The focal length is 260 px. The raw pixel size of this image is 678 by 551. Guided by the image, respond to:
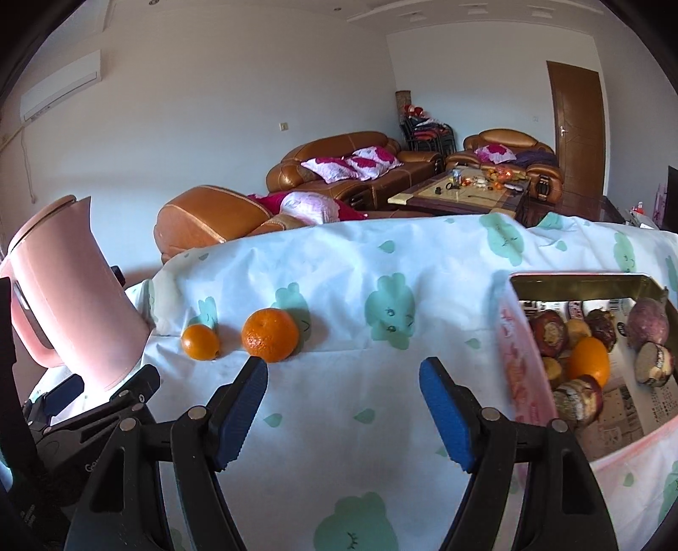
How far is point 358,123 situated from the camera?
3.04m

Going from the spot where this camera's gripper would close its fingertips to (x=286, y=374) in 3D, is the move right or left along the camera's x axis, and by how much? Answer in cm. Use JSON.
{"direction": "left", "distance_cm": 4.5}

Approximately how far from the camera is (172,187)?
1.73 meters

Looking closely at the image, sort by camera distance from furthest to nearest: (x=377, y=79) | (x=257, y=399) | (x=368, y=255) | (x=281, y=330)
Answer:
1. (x=377, y=79)
2. (x=368, y=255)
3. (x=281, y=330)
4. (x=257, y=399)

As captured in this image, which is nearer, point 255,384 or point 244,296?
point 255,384

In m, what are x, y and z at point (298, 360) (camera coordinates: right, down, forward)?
(-0.035, 0.055, 0.206)

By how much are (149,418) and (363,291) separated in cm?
18.3

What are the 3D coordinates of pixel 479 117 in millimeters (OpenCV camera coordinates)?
(2129, -2701, 2926)

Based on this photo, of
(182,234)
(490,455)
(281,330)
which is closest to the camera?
(490,455)

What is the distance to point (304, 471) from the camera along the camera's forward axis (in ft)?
0.42

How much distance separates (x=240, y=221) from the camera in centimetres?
101.0

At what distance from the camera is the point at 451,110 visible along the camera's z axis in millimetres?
3139

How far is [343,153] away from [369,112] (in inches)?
48.84

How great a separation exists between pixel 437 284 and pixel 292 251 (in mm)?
136

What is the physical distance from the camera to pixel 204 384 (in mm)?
197

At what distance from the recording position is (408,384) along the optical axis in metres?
0.17

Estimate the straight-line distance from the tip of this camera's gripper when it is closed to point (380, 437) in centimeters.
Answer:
5.7

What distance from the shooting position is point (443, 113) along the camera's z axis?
127.94 inches

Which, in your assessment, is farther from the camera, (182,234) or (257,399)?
(182,234)

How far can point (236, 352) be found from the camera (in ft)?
0.75

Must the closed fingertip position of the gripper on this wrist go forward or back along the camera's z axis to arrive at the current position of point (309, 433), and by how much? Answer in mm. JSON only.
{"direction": "forward", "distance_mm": 21}

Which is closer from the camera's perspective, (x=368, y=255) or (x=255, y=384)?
(x=255, y=384)

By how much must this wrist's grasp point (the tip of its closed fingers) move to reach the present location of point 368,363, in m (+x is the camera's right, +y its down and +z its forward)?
(0.018, 0.017, 0.060)

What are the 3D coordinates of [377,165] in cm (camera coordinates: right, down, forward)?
(36.7, -131.3, 246.2)

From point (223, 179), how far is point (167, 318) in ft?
7.48

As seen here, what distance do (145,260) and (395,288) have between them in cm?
229.0

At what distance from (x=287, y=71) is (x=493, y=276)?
316.2 centimetres
